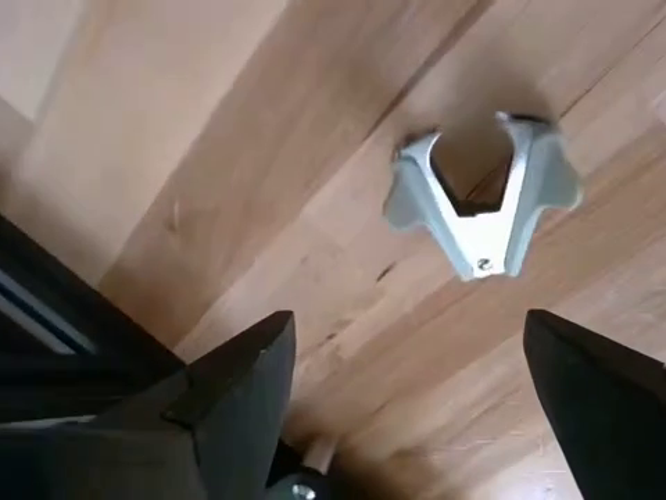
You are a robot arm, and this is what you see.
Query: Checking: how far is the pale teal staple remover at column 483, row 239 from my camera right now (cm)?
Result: 13.1 centimetres
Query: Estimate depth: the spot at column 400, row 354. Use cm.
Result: 19.0 centimetres
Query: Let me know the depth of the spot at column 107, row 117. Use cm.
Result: 18.0 centimetres
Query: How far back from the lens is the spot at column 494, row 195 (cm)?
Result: 14.7 centimetres
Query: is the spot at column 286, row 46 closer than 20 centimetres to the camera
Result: yes
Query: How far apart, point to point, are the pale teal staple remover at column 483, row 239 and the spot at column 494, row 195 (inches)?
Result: 1.0 inches
